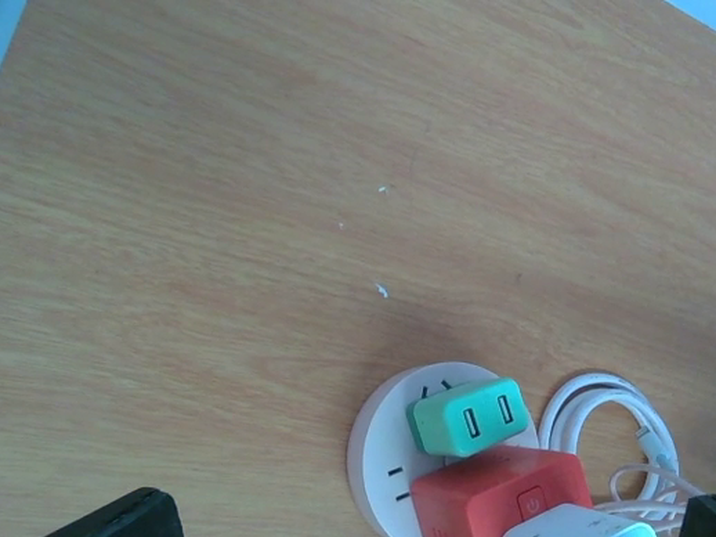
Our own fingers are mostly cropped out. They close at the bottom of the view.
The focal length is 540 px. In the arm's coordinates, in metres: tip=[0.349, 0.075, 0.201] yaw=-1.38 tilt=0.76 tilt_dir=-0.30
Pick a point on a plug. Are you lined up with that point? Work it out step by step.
Plug: pixel (473, 415)
Going straight down, the gripper lands at: (272, 466)
Gap right in the picture ~ 0.073 m
Gap up in the picture ~ 0.025 m
Picture right, in the arm's axes = (cos(yaw), sin(yaw)) = (cos(-1.38), sin(-1.38)) = (0.190, -0.982)
Picture up, in the arm's axes = (-sin(yaw), cos(yaw)) = (0.982, 0.190)
Move = gap right * picture right + gap up * picture up = 0.073 * (0.190, -0.982) + 0.025 * (0.982, 0.190) = (0.038, -0.067) m
Goal = tip + move = (0.349, 0.075) + (0.038, -0.067) = (0.387, 0.008) m
Length of the move = sqrt(0.038**2 + (-0.067)**2) = 0.077 m
Lined up (within 0.02 m)? 0.077 >= 0.02, so no
